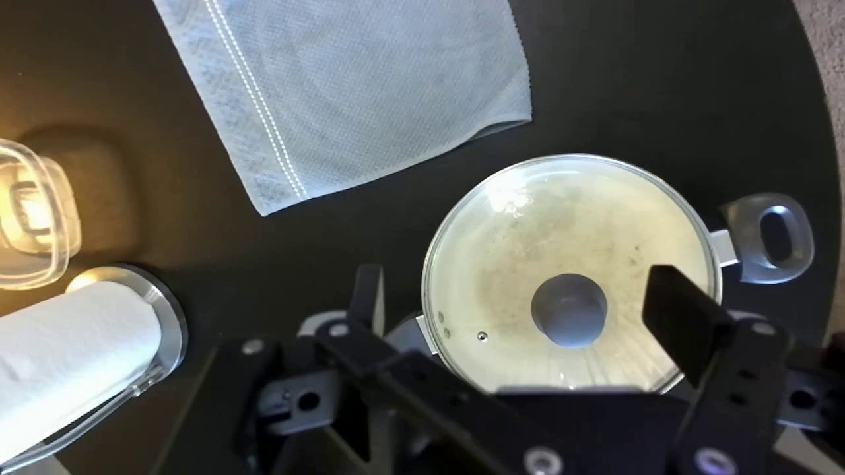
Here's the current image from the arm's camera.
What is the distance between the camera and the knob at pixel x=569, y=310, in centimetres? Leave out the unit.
41.7
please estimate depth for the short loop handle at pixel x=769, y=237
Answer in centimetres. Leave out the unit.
42.6
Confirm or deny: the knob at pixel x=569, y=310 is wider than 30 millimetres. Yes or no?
yes
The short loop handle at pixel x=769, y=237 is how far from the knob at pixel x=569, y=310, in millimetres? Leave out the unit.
189
